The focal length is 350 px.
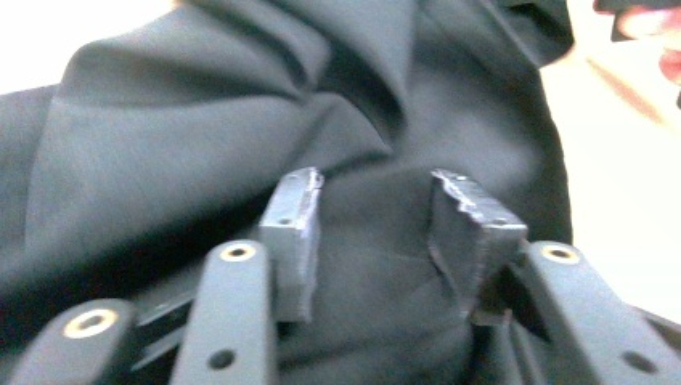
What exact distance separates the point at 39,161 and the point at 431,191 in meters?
0.12

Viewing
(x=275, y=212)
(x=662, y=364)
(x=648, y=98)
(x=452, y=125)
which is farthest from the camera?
(x=648, y=98)

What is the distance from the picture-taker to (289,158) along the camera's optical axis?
0.12 meters

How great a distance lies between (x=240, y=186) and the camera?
10.3 centimetres

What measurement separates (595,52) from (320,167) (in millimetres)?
231

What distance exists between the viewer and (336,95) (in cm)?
13.5

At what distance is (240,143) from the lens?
0.10 metres

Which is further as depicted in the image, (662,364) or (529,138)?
(529,138)

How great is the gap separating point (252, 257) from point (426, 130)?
0.332ft

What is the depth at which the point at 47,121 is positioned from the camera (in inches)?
3.98

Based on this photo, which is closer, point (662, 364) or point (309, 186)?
point (662, 364)

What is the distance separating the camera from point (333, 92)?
0.14m

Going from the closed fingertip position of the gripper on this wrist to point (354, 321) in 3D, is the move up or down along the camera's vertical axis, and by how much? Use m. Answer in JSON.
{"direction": "down", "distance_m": 0.034}

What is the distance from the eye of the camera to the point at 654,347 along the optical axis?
5.0cm

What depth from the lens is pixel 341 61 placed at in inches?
5.32

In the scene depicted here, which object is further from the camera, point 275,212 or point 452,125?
point 452,125

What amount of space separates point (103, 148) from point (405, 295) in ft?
0.32

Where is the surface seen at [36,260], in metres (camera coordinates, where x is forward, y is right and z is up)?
(0.088, -0.078, -0.017)

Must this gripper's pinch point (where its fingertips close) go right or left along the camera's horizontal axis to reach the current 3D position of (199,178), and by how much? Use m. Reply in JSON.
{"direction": "left", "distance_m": 0.049}

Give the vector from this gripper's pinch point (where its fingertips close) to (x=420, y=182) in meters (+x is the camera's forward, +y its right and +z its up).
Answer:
(0.016, 0.019, 0.006)

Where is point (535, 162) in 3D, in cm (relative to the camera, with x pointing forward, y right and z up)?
(15.9, 8.9, 1.4)

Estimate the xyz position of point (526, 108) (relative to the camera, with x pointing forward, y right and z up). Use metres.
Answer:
(0.168, 0.090, 0.041)

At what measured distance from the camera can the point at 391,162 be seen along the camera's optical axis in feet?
0.43

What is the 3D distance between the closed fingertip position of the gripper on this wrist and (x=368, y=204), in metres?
0.009

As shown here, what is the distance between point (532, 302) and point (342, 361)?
2.03 inches

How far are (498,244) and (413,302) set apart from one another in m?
0.04

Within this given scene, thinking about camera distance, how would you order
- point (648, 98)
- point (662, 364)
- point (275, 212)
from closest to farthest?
point (662, 364), point (275, 212), point (648, 98)
